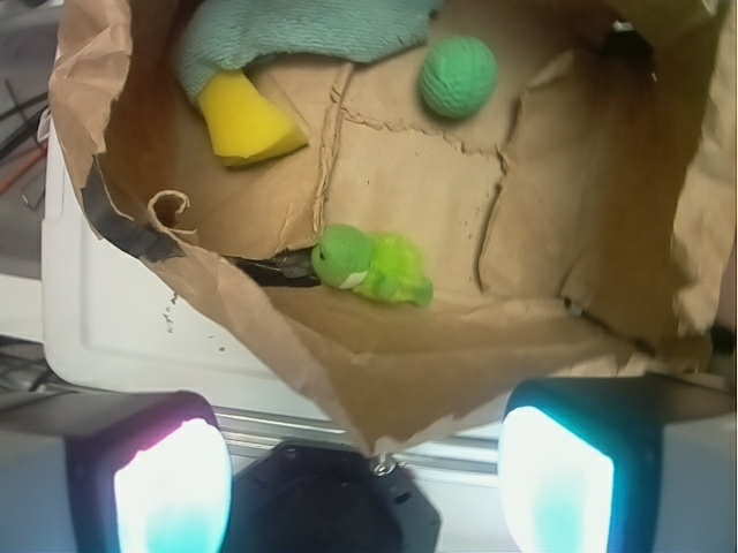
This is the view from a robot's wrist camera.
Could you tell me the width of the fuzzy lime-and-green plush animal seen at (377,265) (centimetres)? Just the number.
3.6
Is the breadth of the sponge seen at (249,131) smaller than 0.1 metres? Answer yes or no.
Yes.
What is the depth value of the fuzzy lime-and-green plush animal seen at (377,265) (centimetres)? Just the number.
20.5
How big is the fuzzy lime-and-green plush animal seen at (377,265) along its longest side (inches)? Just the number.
2.5
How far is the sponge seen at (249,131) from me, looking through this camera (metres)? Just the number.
0.195
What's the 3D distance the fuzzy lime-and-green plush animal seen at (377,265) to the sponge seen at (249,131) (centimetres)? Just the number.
9.7
